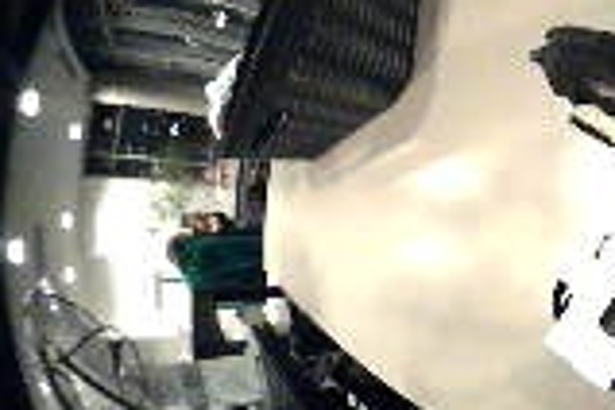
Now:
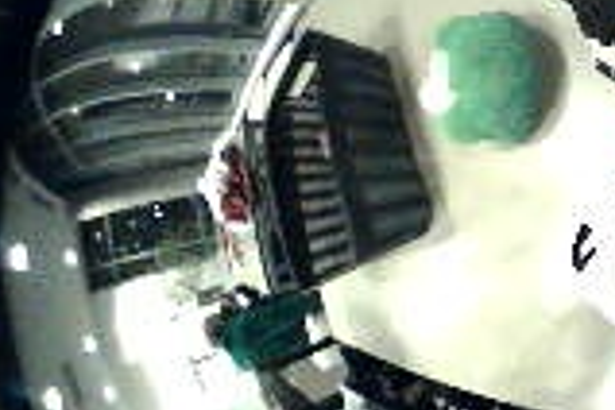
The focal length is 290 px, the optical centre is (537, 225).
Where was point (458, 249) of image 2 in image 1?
[425, 131]
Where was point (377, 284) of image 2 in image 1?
[315, 196]
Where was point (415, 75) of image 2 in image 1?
out of view
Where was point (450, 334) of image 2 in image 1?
[374, 279]
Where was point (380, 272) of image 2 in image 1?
[323, 178]
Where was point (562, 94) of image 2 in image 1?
out of view
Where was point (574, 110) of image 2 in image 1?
out of view
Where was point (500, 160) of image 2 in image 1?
out of view
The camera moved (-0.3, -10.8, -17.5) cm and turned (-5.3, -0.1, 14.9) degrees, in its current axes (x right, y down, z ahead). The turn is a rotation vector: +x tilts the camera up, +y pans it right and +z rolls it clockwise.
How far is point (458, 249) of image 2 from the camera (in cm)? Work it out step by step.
In image 1: (425, 131)
Lens distortion: too large to triangulate
Estimated depth ≈ 40.1 cm
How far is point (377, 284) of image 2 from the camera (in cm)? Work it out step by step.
In image 1: (315, 196)
Lens distortion: too large to triangulate
Estimated depth ≈ 52.5 cm
